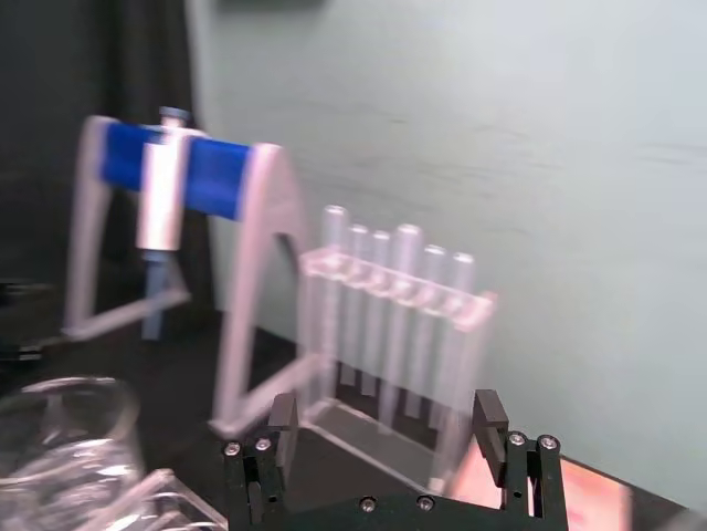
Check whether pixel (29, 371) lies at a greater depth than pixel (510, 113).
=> no
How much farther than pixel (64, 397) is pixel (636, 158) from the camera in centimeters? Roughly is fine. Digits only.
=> 25
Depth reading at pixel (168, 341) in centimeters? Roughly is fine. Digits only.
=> 58
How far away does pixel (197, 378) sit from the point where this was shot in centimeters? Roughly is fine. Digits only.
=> 51
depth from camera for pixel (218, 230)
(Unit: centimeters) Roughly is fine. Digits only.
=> 101
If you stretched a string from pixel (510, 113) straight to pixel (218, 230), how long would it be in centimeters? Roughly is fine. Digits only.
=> 68
